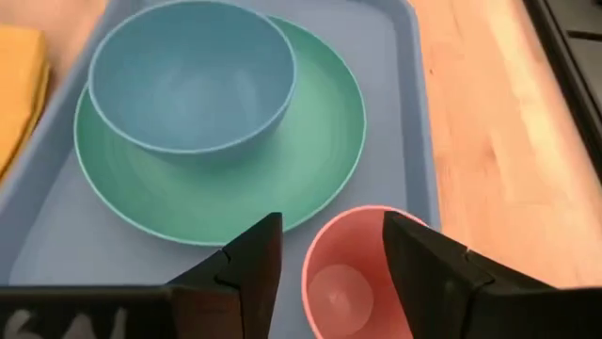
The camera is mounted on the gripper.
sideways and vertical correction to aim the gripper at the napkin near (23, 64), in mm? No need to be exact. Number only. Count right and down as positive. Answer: [-271, -50]
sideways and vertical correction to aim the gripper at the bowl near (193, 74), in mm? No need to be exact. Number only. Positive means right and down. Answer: [-112, -40]
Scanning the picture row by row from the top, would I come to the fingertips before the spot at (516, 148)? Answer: no
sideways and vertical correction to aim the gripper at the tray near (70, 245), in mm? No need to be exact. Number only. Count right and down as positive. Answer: [-196, 84]
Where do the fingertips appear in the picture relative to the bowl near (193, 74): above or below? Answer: below
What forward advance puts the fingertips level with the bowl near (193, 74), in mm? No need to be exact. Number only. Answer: 200
